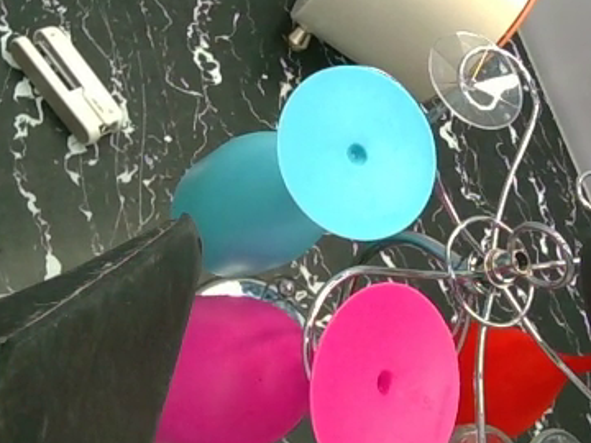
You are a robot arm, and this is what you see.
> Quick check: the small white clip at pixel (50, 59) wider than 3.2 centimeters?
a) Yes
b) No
a
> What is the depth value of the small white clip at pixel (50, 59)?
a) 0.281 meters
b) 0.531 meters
b
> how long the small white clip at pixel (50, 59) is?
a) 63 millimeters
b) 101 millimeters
b
